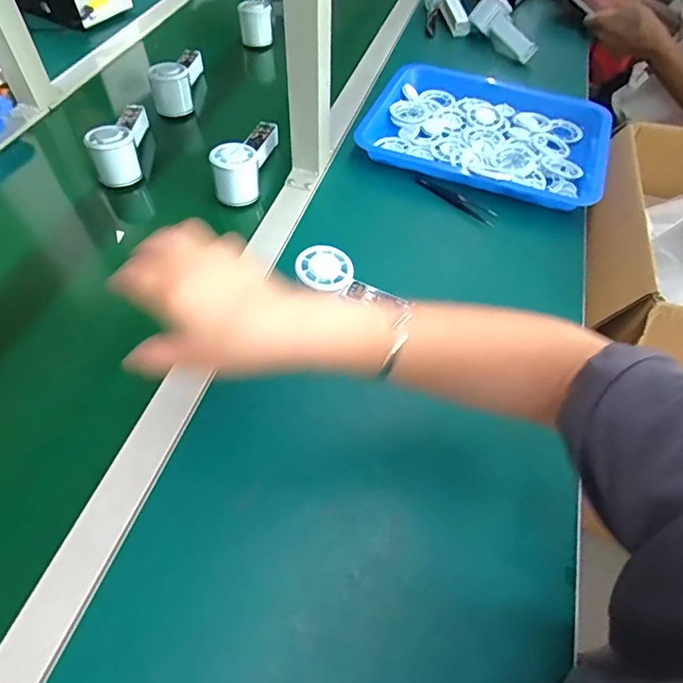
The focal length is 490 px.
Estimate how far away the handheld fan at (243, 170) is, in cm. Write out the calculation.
Edge pixels: (262, 121), (231, 207)
Physical size ≈ 11.9 cm
Apparent size = √((262 − 231)² + (207 − 121)²) = 91 px
Depth = focal length × physical size ÷ apparent size = 490 × 11.9 ÷ 91 = 64.1 cm
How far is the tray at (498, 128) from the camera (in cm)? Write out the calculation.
Edge pixels: (371, 106), (607, 164)
Physical size ≈ 34.4 cm
Apparent size = √((607 − 371)² + (164 − 106)²) = 243 px
Depth = focal length × physical size ÷ apparent size = 490 × 34.4 ÷ 243 = 69.4 cm
